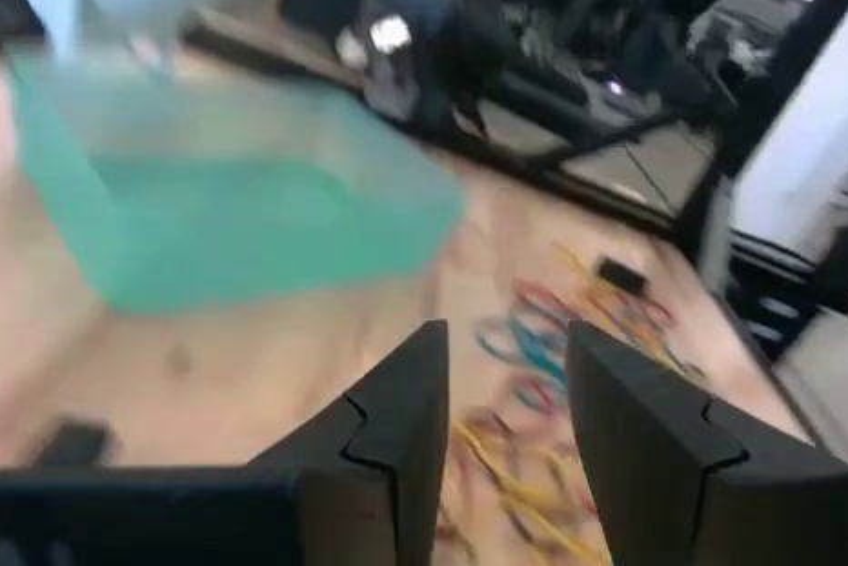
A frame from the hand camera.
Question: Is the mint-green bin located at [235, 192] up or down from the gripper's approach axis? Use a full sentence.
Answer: To aim directly at the mint-green bin located at [235, 192], the end effector must shift, in its own frame, down.

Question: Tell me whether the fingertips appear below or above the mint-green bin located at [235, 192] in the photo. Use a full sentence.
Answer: The fingertips appear below the mint-green bin located at [235, 192] in the photo.

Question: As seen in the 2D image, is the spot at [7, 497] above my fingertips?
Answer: No.

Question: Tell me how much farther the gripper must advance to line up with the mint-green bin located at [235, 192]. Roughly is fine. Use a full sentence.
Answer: In the gripper's forward direction, the gap from the tips to the mint-green bin measures 25 cm.

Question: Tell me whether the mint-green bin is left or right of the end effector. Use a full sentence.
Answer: Relative to my fingers, the mint-green bin is on my left.

